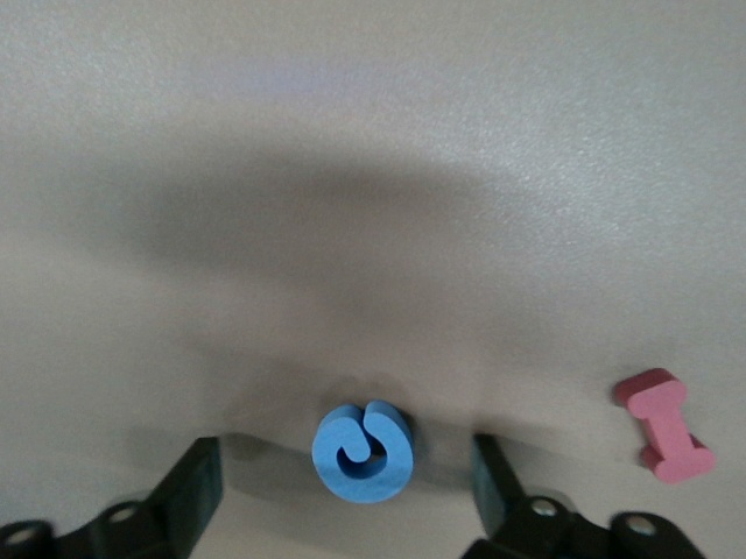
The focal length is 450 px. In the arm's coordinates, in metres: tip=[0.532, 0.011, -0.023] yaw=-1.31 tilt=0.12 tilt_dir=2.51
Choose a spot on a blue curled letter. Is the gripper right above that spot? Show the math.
Blue curled letter: pixel (363, 452)
Spot straight below the gripper: (345, 445)
Gap right in the image ≈ 0.009 m
Gap up in the image ≈ 0.010 m
Image right, in the arm's axes = (cos(yaw), sin(yaw)) = (cos(-1.31), sin(-1.31)) = (0.258, -0.966)
Image up, in the arm's axes = (-sin(yaw), cos(yaw)) = (0.966, 0.258)
Move = gap right × image right + gap up × image up = 0.009 × (0.258, -0.966) + 0.010 × (0.966, 0.258) = (0.012, -0.006) m
Target = tip + move = (0.532, 0.011) + (0.012, -0.006) = (0.544, 0.005) m
Distance to move = √(0.012² + (-0.006)²) = 0.013 m
Lined up (within 0.02 m)? 0.013 < 0.02, so yes
